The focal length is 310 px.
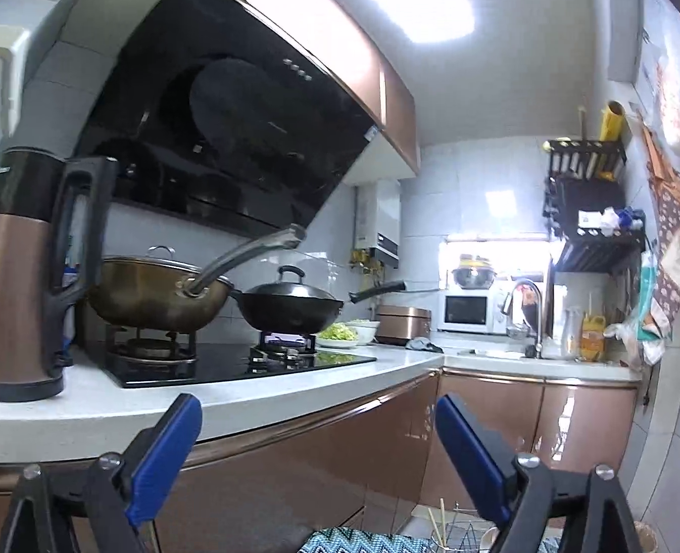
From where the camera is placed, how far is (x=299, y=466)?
442mm

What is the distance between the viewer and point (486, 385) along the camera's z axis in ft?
3.553

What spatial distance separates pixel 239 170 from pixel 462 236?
1459mm

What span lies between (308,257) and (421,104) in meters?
1.147

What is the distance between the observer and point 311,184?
1.052 m

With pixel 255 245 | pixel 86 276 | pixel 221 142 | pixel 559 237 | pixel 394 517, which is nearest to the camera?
pixel 86 276

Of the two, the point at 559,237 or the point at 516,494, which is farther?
the point at 559,237

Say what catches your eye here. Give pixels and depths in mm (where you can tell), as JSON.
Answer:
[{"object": "white counter", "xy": [233, 397], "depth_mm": 357}, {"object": "lidded black wok", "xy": [292, 306], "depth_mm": 783}, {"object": "brass-coloured pan", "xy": [157, 291], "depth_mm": 426}, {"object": "brown kettle", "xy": [20, 280]}]

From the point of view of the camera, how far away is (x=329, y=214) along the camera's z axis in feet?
5.059

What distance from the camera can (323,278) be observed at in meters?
1.484

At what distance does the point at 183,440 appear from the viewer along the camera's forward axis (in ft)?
0.271

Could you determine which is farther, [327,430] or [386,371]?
[386,371]

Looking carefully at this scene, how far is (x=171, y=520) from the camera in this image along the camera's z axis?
0.238 m

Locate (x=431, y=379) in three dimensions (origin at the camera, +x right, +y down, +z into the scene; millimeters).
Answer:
(346, 376, 1078)

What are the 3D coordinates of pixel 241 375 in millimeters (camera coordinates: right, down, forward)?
(-166, 165, 486)

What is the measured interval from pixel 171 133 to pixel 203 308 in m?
0.490

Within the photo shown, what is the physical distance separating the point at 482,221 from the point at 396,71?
3.287ft

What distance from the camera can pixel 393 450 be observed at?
0.795 m
